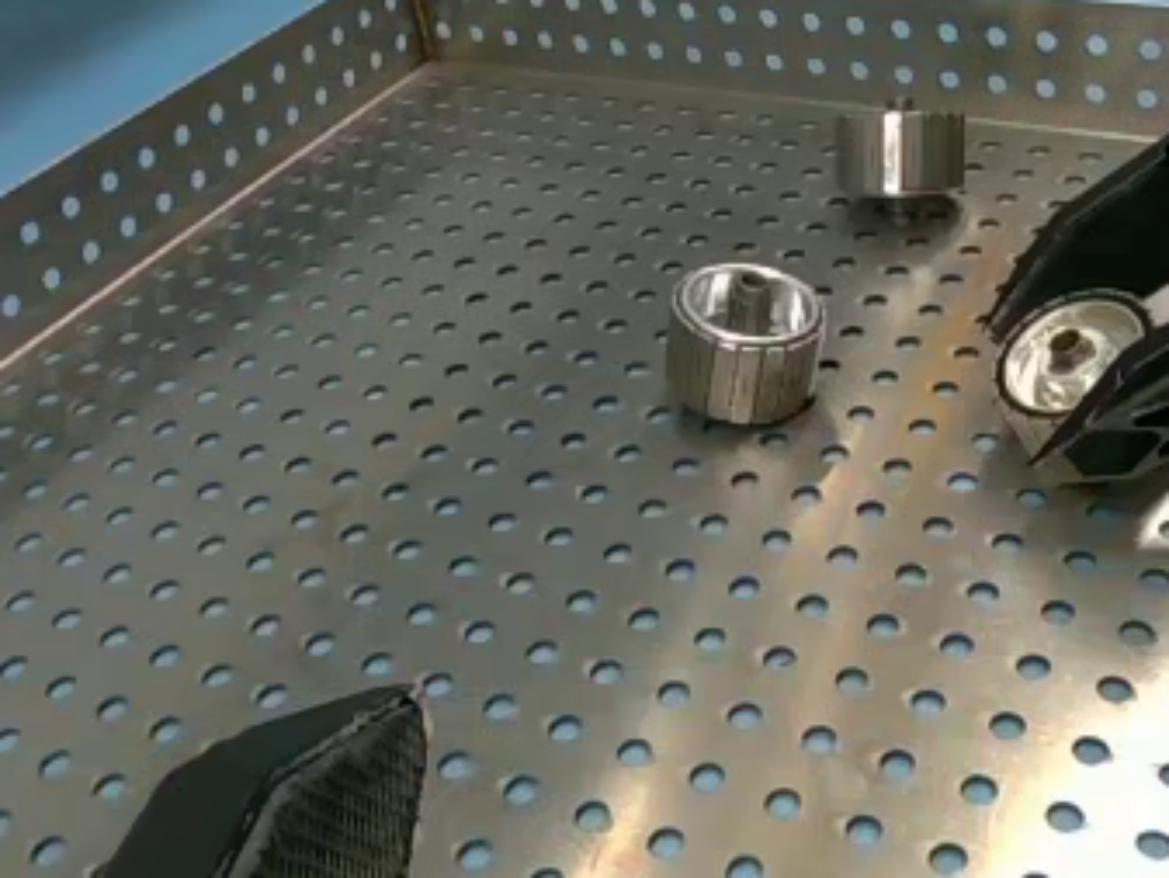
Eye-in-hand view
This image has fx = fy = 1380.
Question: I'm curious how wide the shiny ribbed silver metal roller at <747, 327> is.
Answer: 3.7 cm

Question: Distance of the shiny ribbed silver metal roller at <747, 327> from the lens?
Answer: 34.7 cm

